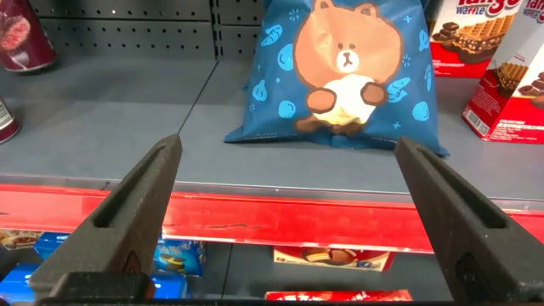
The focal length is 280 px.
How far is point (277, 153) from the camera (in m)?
0.270
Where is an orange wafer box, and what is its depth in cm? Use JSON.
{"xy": [503, 114], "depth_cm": 27.0}
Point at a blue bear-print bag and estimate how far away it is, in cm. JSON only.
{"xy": [342, 93], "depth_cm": 23.7}
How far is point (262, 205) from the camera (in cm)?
23.0
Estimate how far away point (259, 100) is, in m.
0.259
